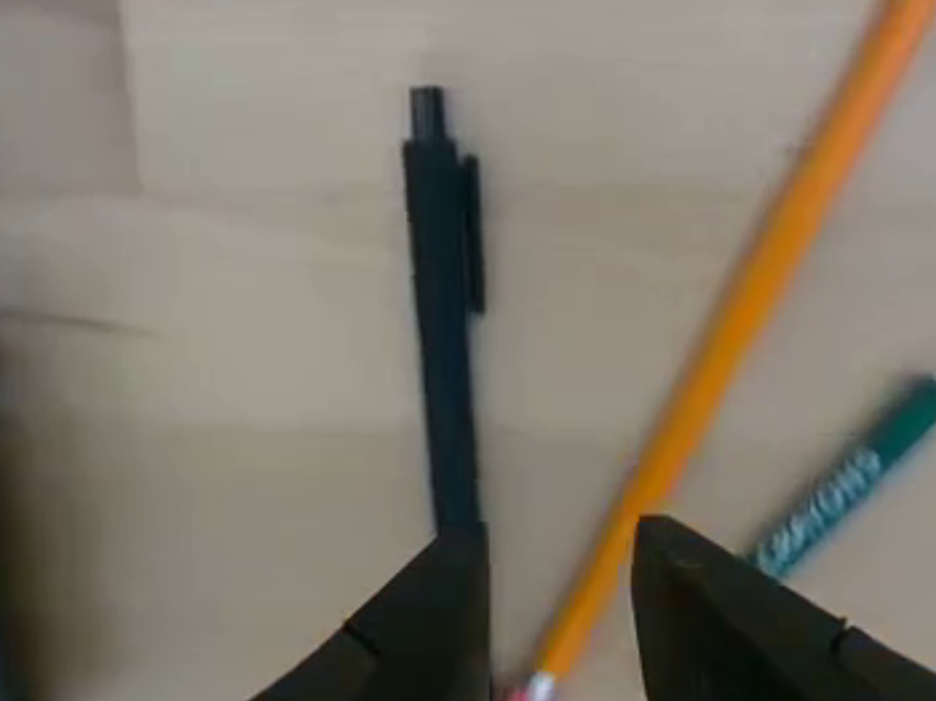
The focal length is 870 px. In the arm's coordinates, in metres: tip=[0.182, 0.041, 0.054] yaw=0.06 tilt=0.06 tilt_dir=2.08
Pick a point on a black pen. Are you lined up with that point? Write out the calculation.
Black pen: at (445, 325)
Spot straight below the gripper: (536, 409)
Gap right in the image ≈ -0.018 m
Gap up in the image ≈ 0.018 m
Image right, in the arm's axes = (cos(yaw), sin(yaw)) = (cos(0.06), sin(0.06)) = (0.998, 0.060)
Image up, in the arm's axes = (-sin(yaw), cos(yaw)) = (-0.060, 0.998)
Move = gap right × image right + gap up × image up = -0.018 × (0.998, 0.060) + 0.018 × (-0.060, 0.998) = (-0.019, 0.017) m
New position = tip + move = (0.182, 0.041) + (-0.019, 0.017) = (0.163, 0.058) m
Length of the move = √((-0.019)² + 0.017²) = 0.025 m
Lined up (within 0.02 m)? 0.025 ≥ 0.02, so no
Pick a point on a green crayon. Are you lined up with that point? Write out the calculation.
Green crayon: at (849, 480)
Spot straight below the gripper: (536, 409)
Gap right in the image ≈ 0.063 m
Gap up in the image ≈ -0.013 m
Image right, in the arm's axes = (cos(yaw), sin(yaw)) = (cos(0.06), sin(0.06)) = (0.998, 0.060)
Image up, in the arm's axes = (-sin(yaw), cos(yaw)) = (-0.060, 0.998)
Move = gap right × image right + gap up × image up = 0.063 × (0.998, 0.060) + (-0.013) × (-0.060, 0.998) = (0.064, -0.009) m
New position = tip + move = (0.182, 0.041) + (0.064, -0.009) = (0.246, 0.032) m
Length of the move = √(0.064² + (-0.009)²) = 0.065 m
Lined up (within 0.02 m)? 0.065 ≥ 0.02, so no
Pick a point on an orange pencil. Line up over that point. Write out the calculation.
Orange pencil: at (763, 271)
Spot straight below the gripper: (536, 409)
Gap right in the image ≈ 0.043 m
Gap up in the image ≈ 0.028 m
Image right, in the arm's axes = (cos(yaw), sin(yaw)) = (cos(0.06), sin(0.06)) = (0.998, 0.060)
Image up, in the arm's axes = (-sin(yaw), cos(yaw)) = (-0.060, 0.998)
Move = gap right × image right + gap up × image up = 0.043 × (0.998, 0.060) + 0.028 × (-0.060, 0.998) = (0.041, 0.031) m
New position = tip + move = (0.182, 0.041) + (0.041, 0.031) = (0.223, 0.072) m
Length of the move = √(0.041² + 0.031²) = 0.051 m
Lined up before the move (within 0.02 m)? 0.051 ≥ 0.02, so no
